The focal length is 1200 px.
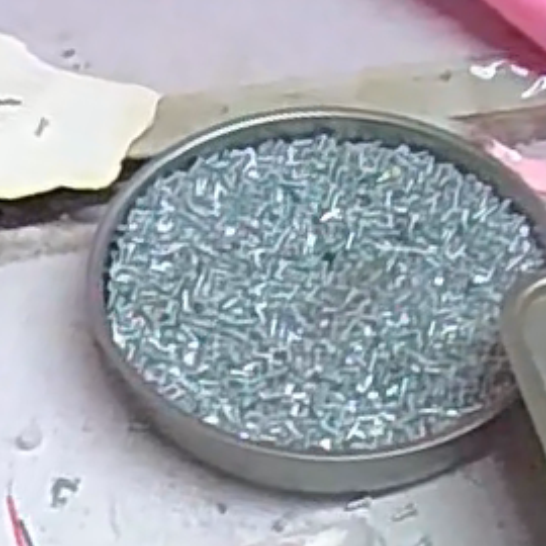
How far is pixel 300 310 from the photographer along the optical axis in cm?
35.5

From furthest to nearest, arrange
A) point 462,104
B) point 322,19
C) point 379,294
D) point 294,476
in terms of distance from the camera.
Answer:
1. point 322,19
2. point 462,104
3. point 379,294
4. point 294,476

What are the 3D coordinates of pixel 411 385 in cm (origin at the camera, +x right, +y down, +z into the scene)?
(3.9, 3.1, 33.4)

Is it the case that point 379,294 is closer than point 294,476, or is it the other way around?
point 294,476

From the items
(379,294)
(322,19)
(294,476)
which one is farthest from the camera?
(322,19)

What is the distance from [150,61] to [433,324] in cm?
15.4

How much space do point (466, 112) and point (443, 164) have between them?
36 mm

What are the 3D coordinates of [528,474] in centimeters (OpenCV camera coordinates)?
(7.0, 5.5, 32.5)

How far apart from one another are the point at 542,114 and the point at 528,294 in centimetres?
12.1

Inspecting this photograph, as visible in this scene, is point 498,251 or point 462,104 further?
point 462,104

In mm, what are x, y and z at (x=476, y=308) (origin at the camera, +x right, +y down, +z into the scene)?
(59, 10, 347)

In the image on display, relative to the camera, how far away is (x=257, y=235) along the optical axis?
1.228ft

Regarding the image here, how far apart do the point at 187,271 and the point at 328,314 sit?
0.145 ft

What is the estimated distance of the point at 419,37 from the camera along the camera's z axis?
44.6 centimetres

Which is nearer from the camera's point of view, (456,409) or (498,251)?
(456,409)

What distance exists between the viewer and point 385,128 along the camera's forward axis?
0.396 metres

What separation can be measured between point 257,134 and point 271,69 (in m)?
0.046

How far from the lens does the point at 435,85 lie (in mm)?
426

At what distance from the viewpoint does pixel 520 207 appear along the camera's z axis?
0.368 metres

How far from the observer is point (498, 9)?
1.399 feet

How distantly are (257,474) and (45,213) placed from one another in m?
0.127

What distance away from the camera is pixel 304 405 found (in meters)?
0.331

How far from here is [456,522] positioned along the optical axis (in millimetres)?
317
